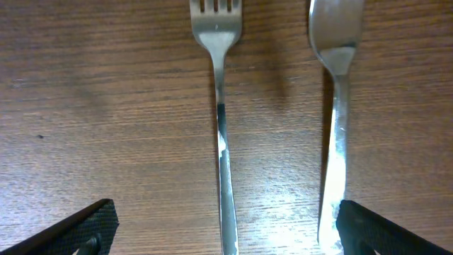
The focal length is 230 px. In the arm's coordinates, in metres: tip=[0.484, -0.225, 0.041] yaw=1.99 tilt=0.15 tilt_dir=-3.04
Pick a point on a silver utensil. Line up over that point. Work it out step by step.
Silver utensil: at (216, 20)
Spot straight below the gripper: (221, 164)
Gap right in the picture ~ -0.003 m
Gap up in the picture ~ 0.079 m
Picture right, in the arm's axes = (cos(yaw), sin(yaw)) = (cos(1.99), sin(1.99)) = (-0.407, 0.913)
Picture up, in the arm's axes = (-sin(yaw), cos(yaw)) = (-0.913, -0.407)
Move = gap right * picture right + gap up * picture up = -0.003 * (-0.407, 0.913) + 0.079 * (-0.913, -0.407) = (-0.071, -0.035) m
Goal = tip + move = (0.484, -0.225) + (-0.071, -0.035) = (0.413, -0.260) m
Length of the move = sqrt((-0.071)**2 + (-0.035)**2) = 0.079 m
Lined up to begin with (within 0.02 m)? 0.079 >= 0.02, so no
